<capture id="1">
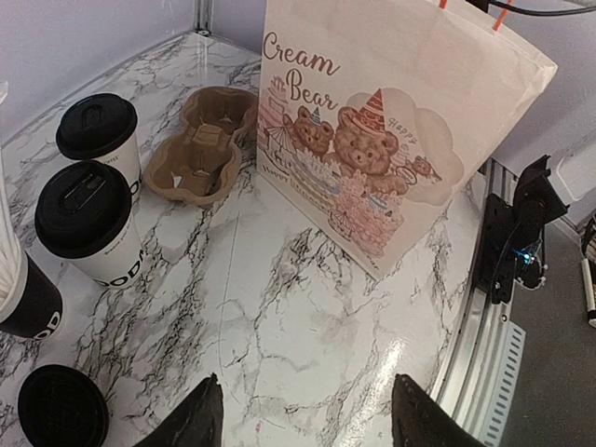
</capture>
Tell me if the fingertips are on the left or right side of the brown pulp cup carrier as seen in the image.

Right

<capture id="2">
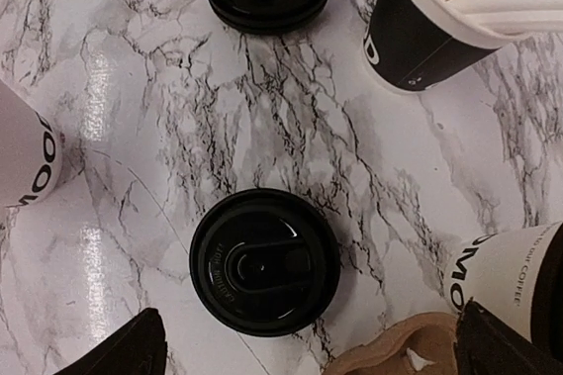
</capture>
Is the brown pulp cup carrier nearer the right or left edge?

Right

